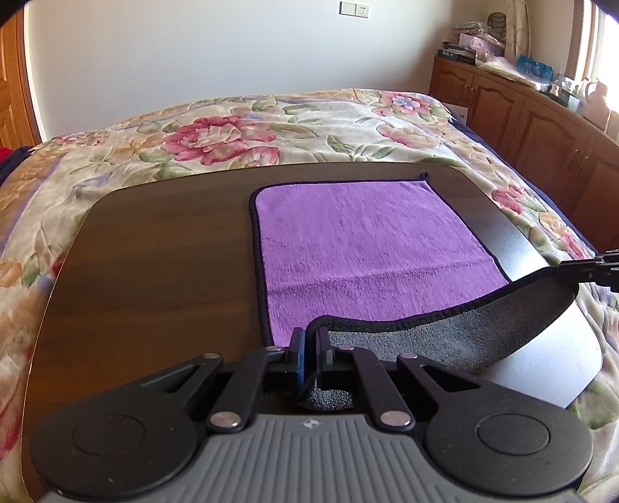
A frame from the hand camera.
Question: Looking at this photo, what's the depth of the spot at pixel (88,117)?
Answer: ~1110 millimetres

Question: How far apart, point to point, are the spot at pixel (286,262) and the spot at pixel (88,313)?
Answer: ~222 millimetres

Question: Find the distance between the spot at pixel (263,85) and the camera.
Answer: ~1347 millimetres

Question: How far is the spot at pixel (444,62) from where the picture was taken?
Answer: ~1307 millimetres

